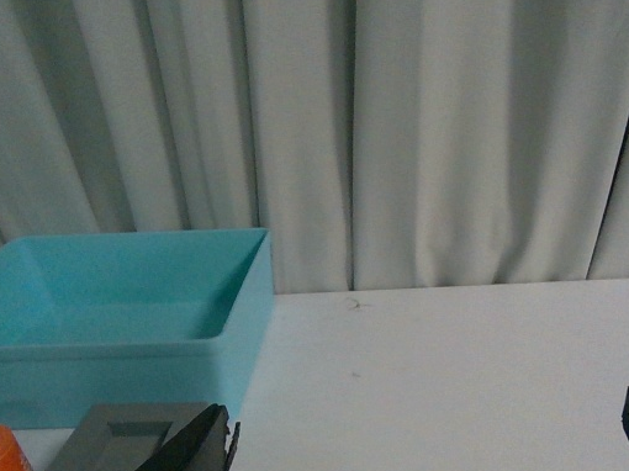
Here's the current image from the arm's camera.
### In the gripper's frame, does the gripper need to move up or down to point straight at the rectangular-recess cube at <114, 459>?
down

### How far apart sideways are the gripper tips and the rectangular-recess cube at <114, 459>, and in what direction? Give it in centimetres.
left by 18.7

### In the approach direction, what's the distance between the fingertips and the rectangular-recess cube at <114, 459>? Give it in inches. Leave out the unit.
6.5

